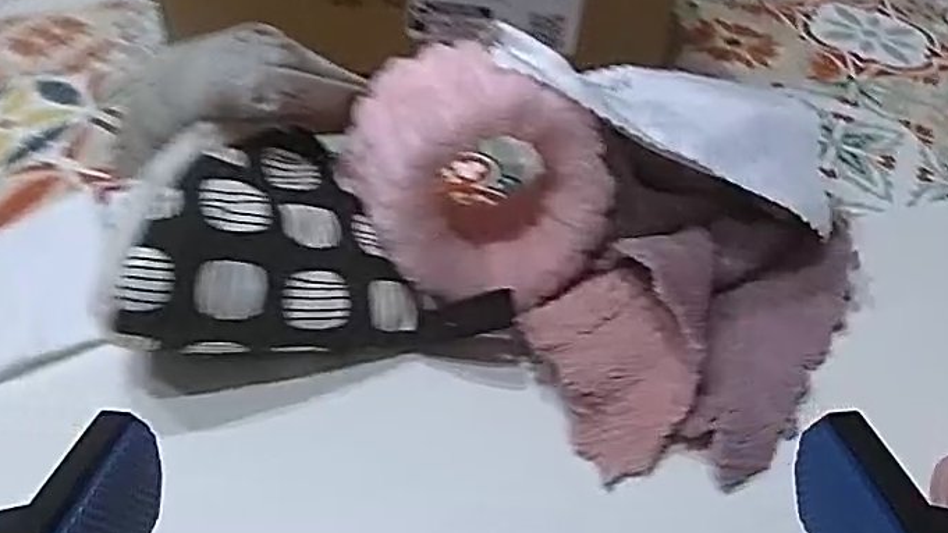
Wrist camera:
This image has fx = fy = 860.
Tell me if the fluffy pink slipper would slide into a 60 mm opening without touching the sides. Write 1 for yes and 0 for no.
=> 0
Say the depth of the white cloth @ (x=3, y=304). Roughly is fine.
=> Estimated at 259 mm.
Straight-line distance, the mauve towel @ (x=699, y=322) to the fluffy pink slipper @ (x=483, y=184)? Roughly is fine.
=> It comes to 72 mm.
